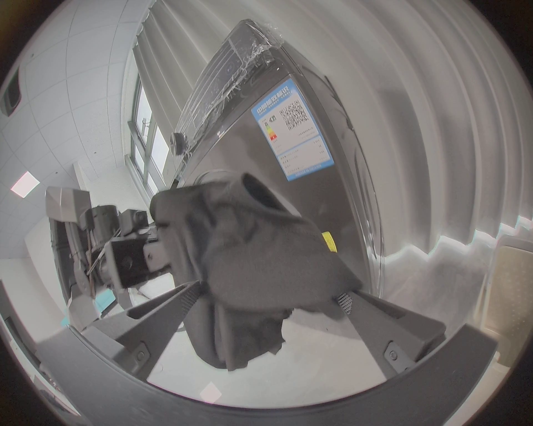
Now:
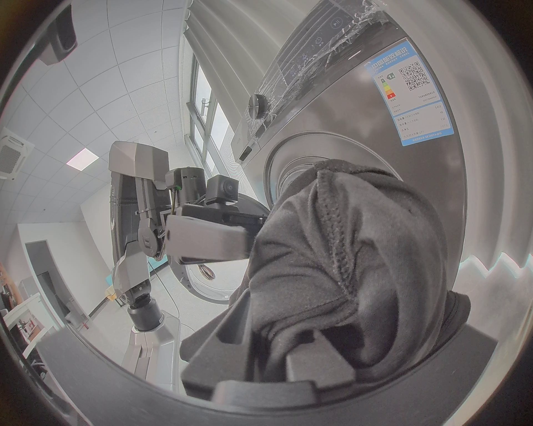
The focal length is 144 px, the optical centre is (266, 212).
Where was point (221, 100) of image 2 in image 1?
[160, 123]
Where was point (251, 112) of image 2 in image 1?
[172, 148]
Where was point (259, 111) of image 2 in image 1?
[178, 148]
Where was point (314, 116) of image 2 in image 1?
[219, 157]
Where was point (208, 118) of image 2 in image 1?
[149, 138]
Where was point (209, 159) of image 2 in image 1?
[150, 181]
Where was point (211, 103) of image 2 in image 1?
[152, 123]
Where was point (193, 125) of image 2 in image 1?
[134, 145]
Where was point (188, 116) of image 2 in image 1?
[129, 136]
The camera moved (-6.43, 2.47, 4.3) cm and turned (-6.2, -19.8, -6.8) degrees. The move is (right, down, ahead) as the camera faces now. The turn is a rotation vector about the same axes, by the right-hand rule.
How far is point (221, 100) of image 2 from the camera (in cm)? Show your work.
In image 1: (160, 123)
Lens distortion: too large to triangulate
Depth ≈ 106.7 cm
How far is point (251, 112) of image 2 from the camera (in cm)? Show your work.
In image 1: (172, 148)
Lens distortion: too large to triangulate
Depth ≈ 30.4 cm
